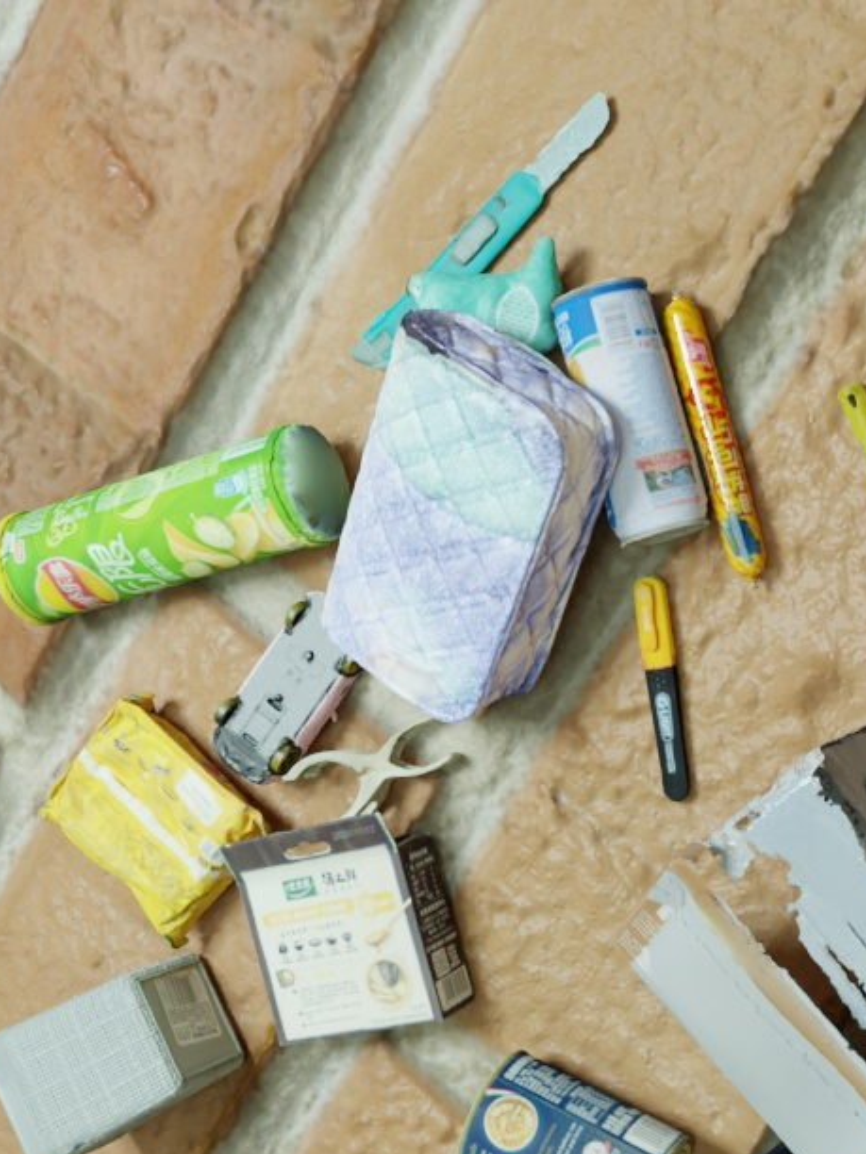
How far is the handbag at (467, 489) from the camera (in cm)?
92.2
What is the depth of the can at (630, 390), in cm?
91.3
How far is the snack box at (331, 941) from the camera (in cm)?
100.0
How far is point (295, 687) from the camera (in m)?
0.996
